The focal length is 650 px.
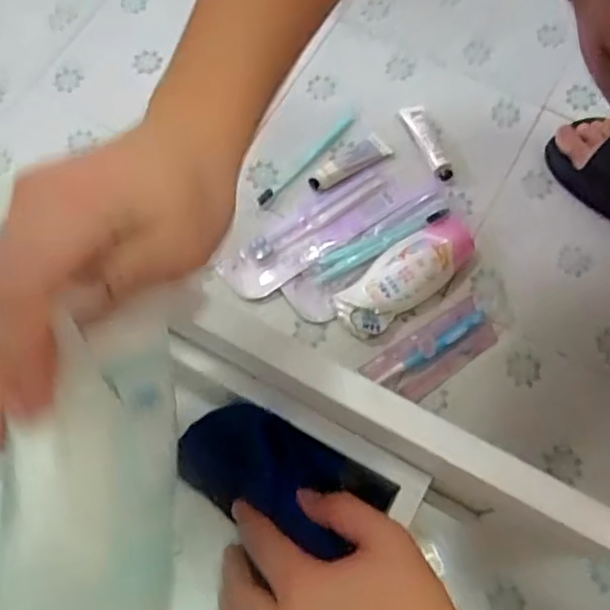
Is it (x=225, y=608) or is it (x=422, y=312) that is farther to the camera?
(x=422, y=312)

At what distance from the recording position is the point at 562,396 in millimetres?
690

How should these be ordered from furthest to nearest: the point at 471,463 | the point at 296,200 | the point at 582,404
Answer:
the point at 296,200 → the point at 582,404 → the point at 471,463

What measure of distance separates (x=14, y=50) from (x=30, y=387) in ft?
2.543

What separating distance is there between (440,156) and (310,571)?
21.93 inches

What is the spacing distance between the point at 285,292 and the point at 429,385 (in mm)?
187

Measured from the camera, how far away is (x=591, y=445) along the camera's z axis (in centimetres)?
66.8

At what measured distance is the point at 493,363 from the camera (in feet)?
2.305

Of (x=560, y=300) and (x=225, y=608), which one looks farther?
(x=560, y=300)

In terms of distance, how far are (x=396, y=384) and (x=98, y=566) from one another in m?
0.487

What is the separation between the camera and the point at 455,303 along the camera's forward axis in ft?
2.389

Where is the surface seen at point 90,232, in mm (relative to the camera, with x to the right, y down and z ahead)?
(-75, -25, 227)

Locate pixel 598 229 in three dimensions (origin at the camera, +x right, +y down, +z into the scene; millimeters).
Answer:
(335, -86, 738)

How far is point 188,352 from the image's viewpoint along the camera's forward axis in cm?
38.6

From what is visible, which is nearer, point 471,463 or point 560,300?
point 471,463

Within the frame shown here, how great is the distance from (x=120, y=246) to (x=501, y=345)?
552mm

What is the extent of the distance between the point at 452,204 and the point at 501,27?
27.9cm

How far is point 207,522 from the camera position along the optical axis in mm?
417

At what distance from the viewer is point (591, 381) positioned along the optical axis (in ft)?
2.282

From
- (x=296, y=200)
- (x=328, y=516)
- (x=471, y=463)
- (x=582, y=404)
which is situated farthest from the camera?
(x=296, y=200)

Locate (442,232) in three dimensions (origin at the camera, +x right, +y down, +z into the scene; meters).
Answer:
(0.154, -0.080, 0.721)

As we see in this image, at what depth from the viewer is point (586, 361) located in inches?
27.71

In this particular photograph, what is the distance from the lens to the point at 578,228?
741 millimetres
